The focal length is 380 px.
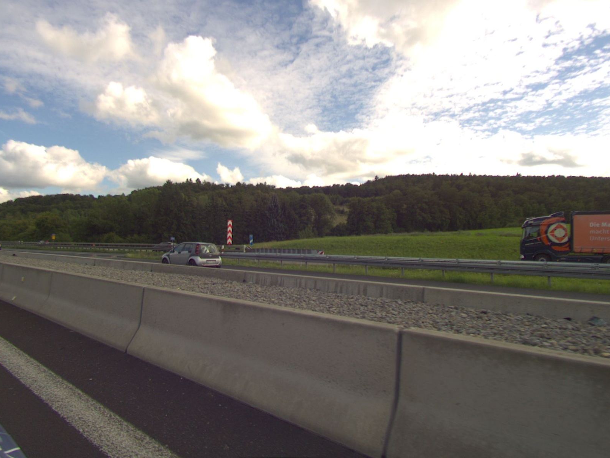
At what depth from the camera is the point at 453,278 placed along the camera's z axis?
17173 mm

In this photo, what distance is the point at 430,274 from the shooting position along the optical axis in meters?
18.1

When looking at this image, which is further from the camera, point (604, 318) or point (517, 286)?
point (517, 286)

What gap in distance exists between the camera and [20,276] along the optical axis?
318 inches

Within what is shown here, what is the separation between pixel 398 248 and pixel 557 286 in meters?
32.3

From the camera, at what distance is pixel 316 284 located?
14.3 meters

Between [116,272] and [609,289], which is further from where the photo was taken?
[609,289]

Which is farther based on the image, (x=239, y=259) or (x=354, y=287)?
(x=239, y=259)

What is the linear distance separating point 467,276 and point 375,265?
440 cm

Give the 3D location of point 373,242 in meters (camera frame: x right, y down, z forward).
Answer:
(8.87, 1.78, 50.51)

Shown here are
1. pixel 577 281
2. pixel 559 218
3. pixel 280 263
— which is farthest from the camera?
pixel 559 218

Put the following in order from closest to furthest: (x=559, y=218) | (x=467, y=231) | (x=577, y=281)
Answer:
(x=577, y=281) < (x=559, y=218) < (x=467, y=231)

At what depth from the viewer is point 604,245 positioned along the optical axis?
89.6 ft

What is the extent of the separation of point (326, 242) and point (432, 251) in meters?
15.0

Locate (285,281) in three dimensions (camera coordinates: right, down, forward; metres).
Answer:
(-0.78, 2.02, 15.01)

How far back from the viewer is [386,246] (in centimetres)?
4838

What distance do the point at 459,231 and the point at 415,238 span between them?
14592 mm

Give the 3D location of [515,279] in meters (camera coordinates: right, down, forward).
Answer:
(9.61, 2.24, 18.02)

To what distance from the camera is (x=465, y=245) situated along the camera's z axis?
4402 cm

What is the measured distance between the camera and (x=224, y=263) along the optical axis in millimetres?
17309

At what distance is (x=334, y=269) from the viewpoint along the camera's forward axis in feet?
70.3

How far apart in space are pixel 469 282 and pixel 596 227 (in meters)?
17.0

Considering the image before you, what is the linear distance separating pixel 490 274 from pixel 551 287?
216 cm
